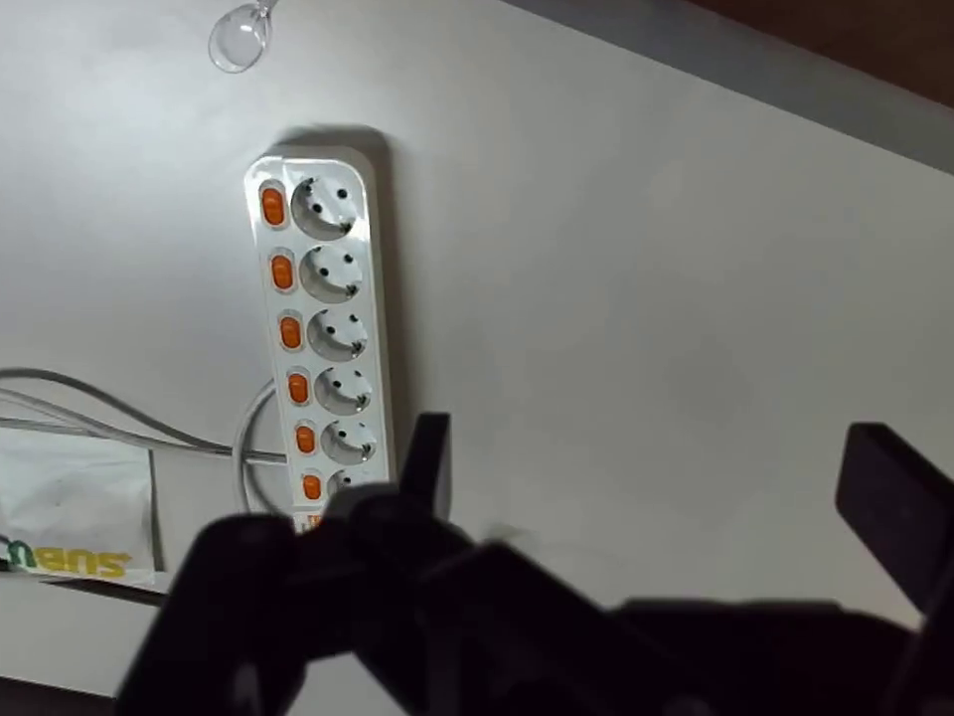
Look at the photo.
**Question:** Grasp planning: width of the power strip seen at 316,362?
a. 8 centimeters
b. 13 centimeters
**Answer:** a.

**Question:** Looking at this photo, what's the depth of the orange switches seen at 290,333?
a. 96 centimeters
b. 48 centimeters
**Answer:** b.

